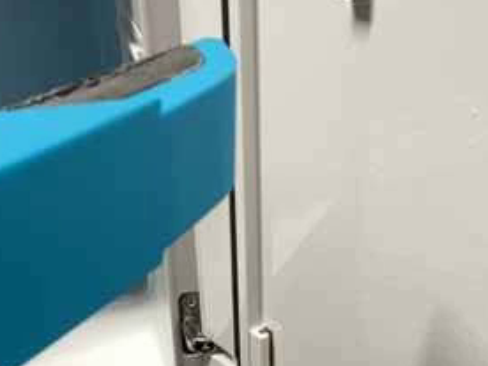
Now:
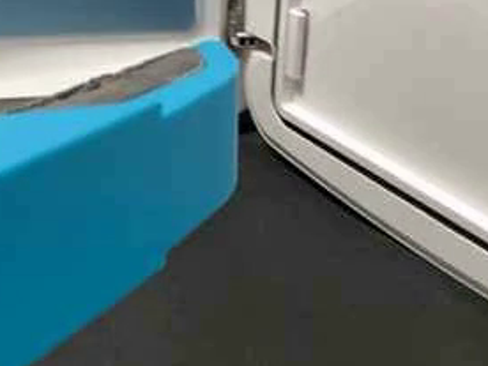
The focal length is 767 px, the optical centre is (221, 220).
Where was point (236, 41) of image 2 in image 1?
[191, 343]
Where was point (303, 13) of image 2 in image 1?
[265, 332]
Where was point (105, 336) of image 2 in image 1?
out of view
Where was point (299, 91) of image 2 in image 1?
out of view
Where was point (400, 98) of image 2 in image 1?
out of view
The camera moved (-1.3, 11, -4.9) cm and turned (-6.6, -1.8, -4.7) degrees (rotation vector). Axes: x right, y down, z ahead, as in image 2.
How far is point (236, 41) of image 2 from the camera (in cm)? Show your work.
Same point in image 1: (191, 343)
Lens distortion: small
Without the rotation = (191, 343) rotated by (6.6, 1.8, 4.7) degrees = (209, 252)
Parallax in y = 252 - 41 = 211 px
Pixels from centre = 252 - 220 = 32 px
Depth = (focal length * move down - pixels from centre * move ahead) / parallax = (767 * 11 - 32 * (-4.9)) / 211 = (8437 - (-156.8)) / 211 = 8593.8 / 211 = 40.7 cm
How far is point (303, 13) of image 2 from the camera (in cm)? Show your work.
Same point in image 1: (265, 332)
Lens distortion: small
Without the rotation = (265, 332) rotated by (6.6, 1.8, 4.7) degrees = (283, 247)
Parallax in y = 247 - 13 = 234 px
Pixels from centre = 247 - 220 = 27 px
Depth = (focal length * move down - pixels from centre * move ahead) / parallax = (767 * 11 - 27 * (-4.9)) / 234 = (8437 - (-132.3)) / 234 = 8569.3 / 234 = 36.6 cm
